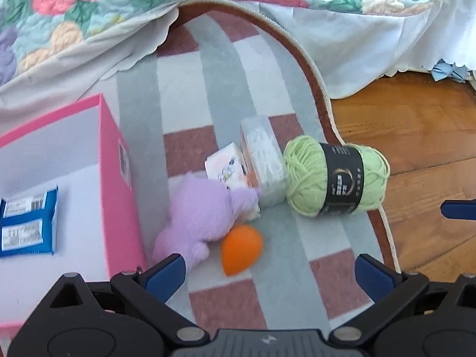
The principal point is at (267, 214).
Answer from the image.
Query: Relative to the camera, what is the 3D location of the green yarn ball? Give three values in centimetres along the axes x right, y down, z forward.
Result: 6.8, -1.5, 25.4
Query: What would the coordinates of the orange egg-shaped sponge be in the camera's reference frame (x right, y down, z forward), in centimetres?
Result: -2.4, 5.2, 25.1
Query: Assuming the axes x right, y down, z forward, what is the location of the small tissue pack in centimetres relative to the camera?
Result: -4.7, -3.1, 29.8
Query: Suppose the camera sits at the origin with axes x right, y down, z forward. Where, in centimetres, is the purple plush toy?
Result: -6.1, 2.0, 24.1
